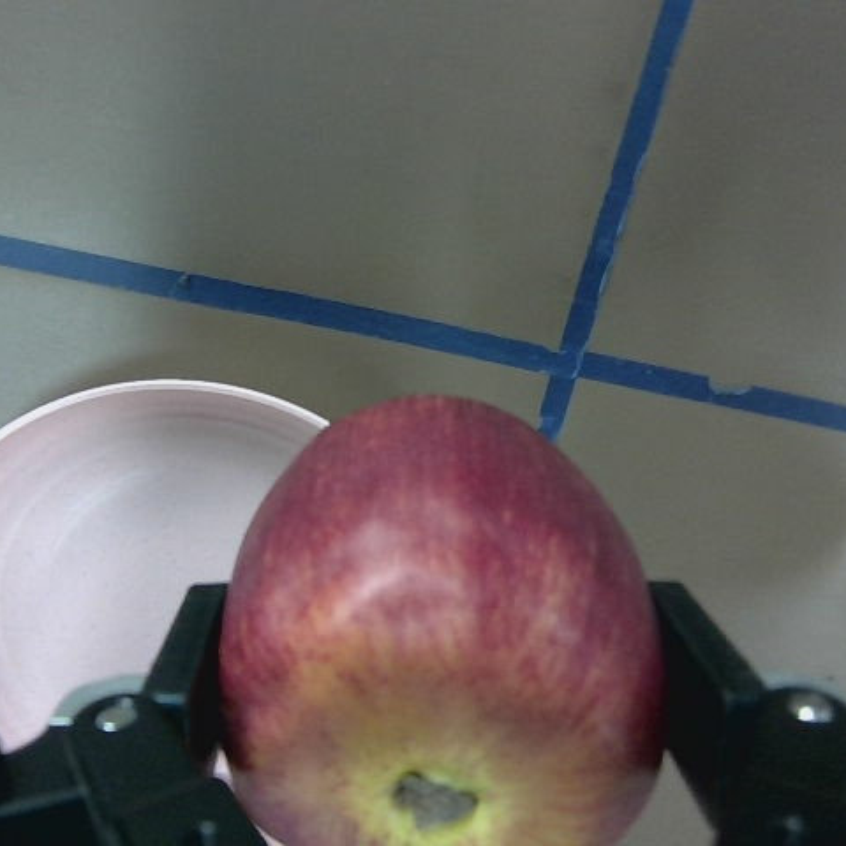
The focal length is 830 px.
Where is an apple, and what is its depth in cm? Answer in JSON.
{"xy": [443, 674], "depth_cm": 11.0}
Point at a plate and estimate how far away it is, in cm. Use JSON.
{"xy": [55, 554], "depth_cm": 30.3}
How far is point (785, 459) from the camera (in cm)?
31.8
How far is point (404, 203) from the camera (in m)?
0.28
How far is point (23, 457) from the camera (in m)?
0.28
